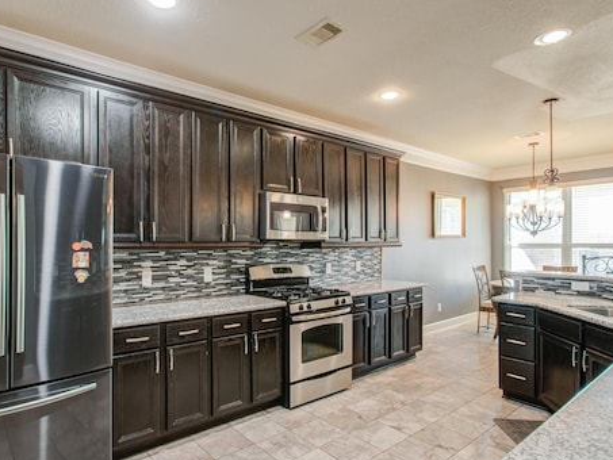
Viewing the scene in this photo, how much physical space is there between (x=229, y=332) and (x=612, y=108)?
4.12 meters

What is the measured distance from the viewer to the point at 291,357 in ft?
10.2

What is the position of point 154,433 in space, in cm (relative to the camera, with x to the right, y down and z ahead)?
(-102, 136, 243)

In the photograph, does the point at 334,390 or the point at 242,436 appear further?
the point at 334,390

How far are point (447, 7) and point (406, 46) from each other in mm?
430

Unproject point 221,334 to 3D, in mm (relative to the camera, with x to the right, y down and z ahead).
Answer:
(-644, 786, 2769)

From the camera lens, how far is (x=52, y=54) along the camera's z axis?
2371mm

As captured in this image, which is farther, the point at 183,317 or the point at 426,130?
the point at 426,130

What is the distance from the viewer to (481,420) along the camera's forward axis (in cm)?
302

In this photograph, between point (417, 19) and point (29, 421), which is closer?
point (29, 421)

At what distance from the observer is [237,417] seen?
293cm

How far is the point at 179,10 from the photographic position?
2.08 m

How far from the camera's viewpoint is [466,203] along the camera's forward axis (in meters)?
6.49

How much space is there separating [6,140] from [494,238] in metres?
7.18

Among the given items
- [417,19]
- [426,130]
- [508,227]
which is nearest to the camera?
[417,19]

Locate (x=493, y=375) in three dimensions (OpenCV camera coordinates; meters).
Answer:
(1.93, 1.52, 4.01)

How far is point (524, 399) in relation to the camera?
3315 mm

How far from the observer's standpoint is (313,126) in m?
3.99

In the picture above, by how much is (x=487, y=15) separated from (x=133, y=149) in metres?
2.38

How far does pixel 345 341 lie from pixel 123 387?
6.47 feet

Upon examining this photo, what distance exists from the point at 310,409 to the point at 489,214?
5448 mm

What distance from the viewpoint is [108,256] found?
6.81 feet

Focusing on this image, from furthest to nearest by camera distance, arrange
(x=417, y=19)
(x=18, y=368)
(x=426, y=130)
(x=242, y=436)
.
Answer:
(x=426, y=130) > (x=242, y=436) > (x=417, y=19) > (x=18, y=368)
